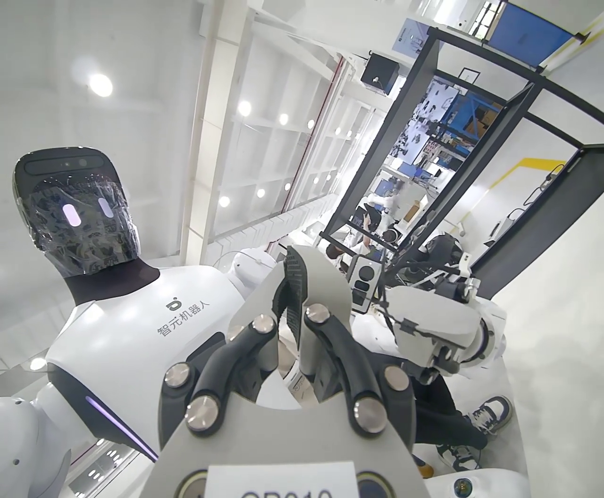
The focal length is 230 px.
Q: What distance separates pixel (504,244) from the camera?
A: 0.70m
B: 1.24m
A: A
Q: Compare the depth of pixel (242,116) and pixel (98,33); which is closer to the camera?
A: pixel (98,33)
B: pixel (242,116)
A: A
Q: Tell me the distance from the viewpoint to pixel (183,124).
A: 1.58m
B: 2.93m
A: B
